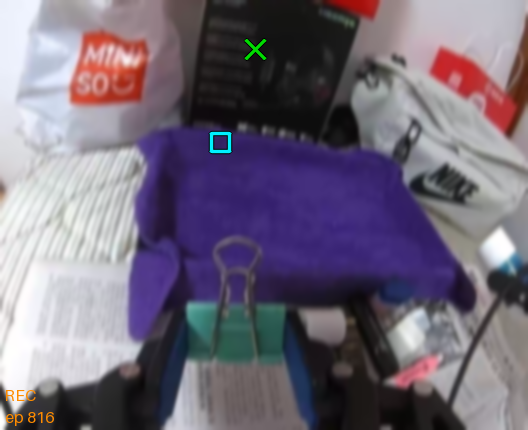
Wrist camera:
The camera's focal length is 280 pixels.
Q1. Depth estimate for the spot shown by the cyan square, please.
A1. 0.334 m

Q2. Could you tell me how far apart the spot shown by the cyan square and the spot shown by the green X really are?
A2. 0.139 m

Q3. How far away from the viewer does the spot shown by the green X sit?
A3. 0.323 m

